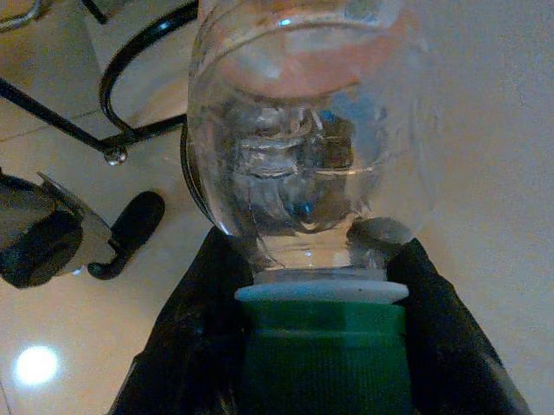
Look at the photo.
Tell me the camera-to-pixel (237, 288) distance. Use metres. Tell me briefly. That's 0.069 metres.
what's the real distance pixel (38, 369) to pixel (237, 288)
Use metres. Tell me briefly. Around 0.748 metres, point to point.
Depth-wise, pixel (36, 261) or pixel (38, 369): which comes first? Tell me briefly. Pixel (36, 261) is in front.
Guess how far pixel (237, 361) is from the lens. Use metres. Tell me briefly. About 0.064 metres.
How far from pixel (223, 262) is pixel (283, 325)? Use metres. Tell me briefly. Just about 0.019 metres.
